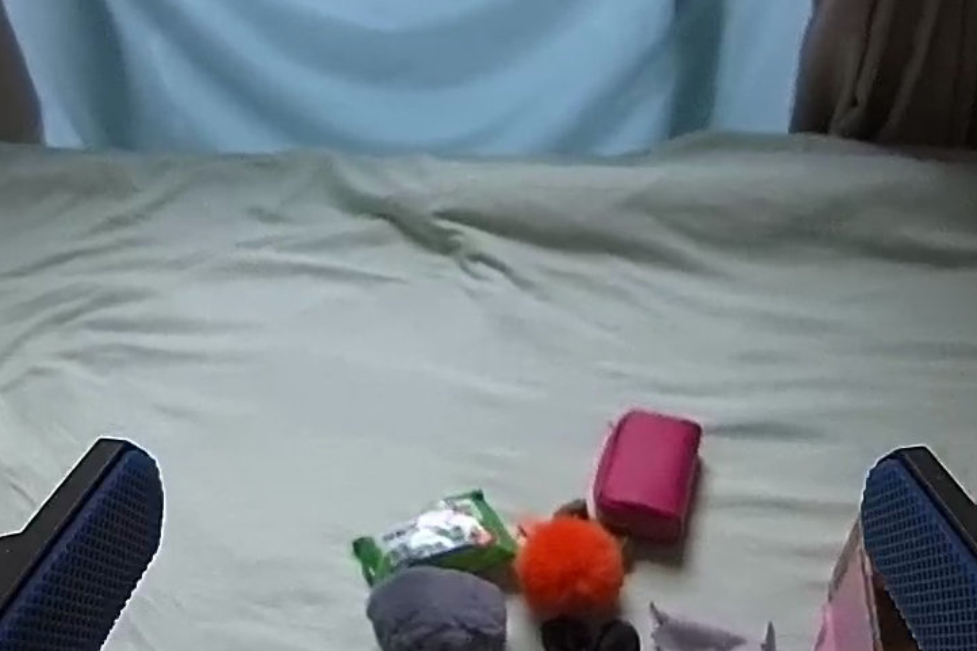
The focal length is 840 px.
What's the depth to the green packet, in inches? Tell me briefly. Answer: The depth of the green packet is 22.1 inches.
Quick check: width of the pink pouch, in inches? Tell me briefly. Answer: The breadth of the pink pouch is about 2.9 inches.
Not the pixel distance, the real one: how far is the orange pompom near column 564, row 559 from the grey knit ball near column 436, row 621, in inches? Use a full sentence. Answer: distance from the orange pompom near column 564, row 559 to the grey knit ball near column 436, row 621 is roughly 4.0 inches
Report the point-to-point distance between the pink pouch near column 647, row 462 and the green packet near column 459, row 535. (in inches) Use a full sentence. Answer: Between the pink pouch near column 647, row 462 and the green packet near column 459, row 535, the distance is 6.0 inches.
